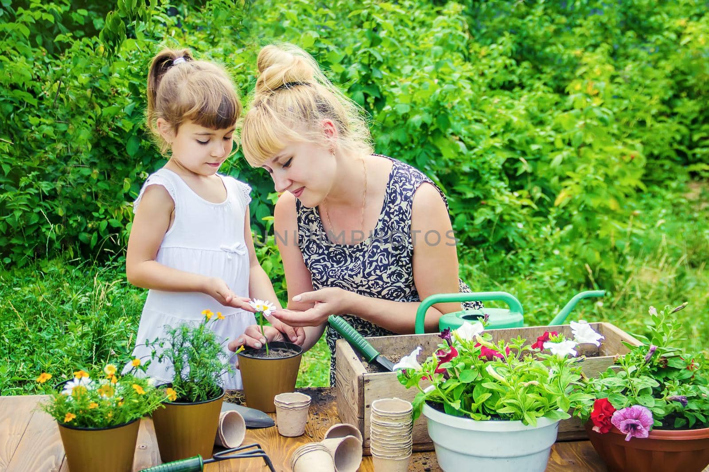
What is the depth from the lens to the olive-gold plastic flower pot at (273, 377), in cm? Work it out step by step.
Opposite edges: (272, 341), (271, 412)
Actual size parallel to the image plane: about 15.8 cm
Size in the image = sqrt((272 - 271)^2 + (412 - 341)^2) = 71 px
Focal length: about 630 px
Distance from the camera = focal length * actual size / size in the image = 630 * 15.8 / 71 = 140.2 cm
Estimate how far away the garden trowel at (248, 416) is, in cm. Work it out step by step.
Opposite edges: (221, 410), (274, 425)
Actual size parallel to the image plane: about 11.9 cm
Size in the image = sqrt((274 - 221)^2 + (425 - 410)^2) = 55 px
Distance from the camera = focal length * actual size / size in the image = 630 * 11.9 / 55 = 136.3 cm
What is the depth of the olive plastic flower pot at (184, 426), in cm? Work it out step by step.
Opposite edges: (223, 390), (162, 461)
Actual size parallel to the image plane: about 17.0 cm
Size in the image = sqrt((223 - 162)^2 + (461 - 390)^2) = 94 px
Distance from the camera = focal length * actual size / size in the image = 630 * 17.0 / 94 = 113.9 cm
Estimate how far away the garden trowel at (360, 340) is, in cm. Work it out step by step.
Opposite edges: (329, 316), (390, 371)
Actual size parallel to the image plane: about 17.6 cm
Size in the image = sqrt((390 - 329)^2 + (371 - 316)^2) = 82 px
Distance from the camera = focal length * actual size / size in the image = 630 * 17.6 / 82 = 135.2 cm
